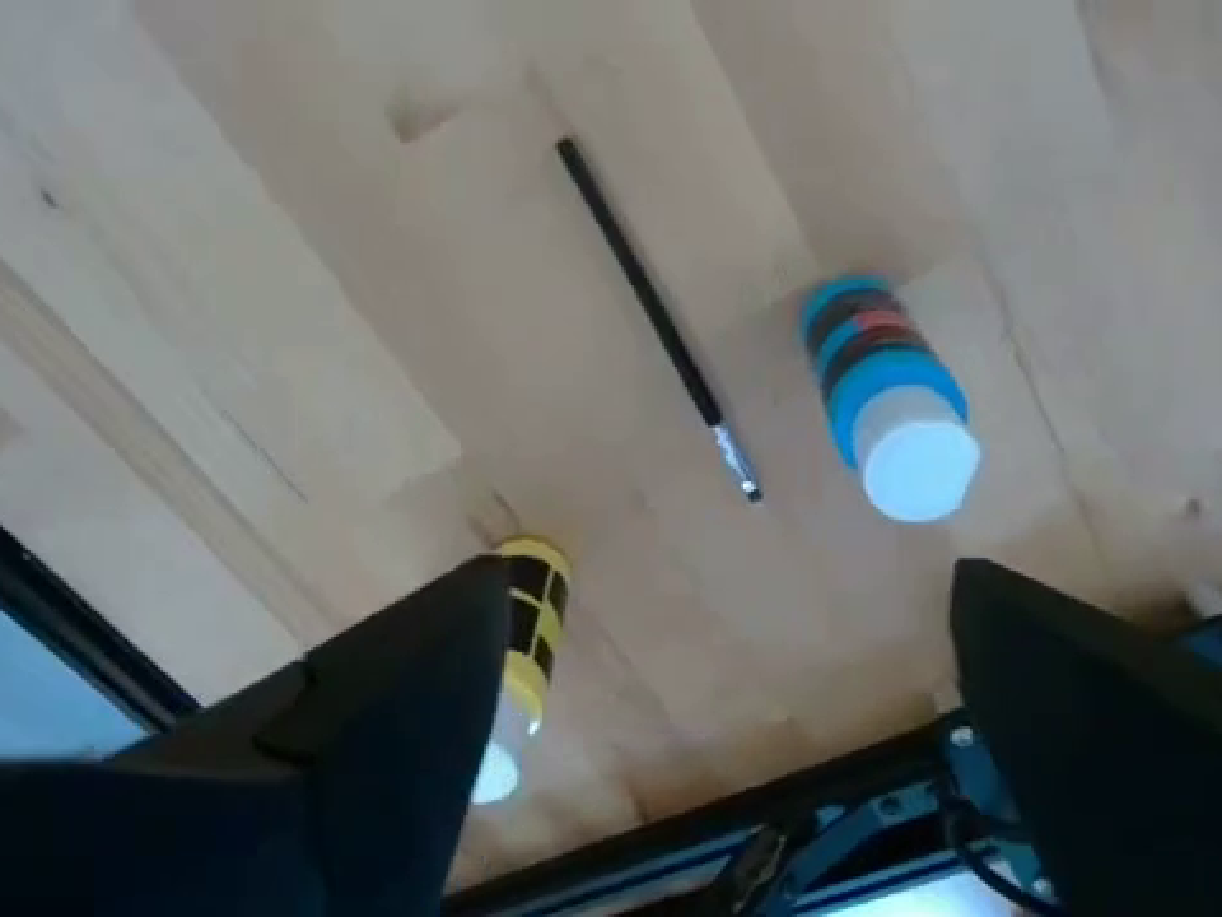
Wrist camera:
I'm curious how wide the white cap at (915, 447) is.
2.6 cm

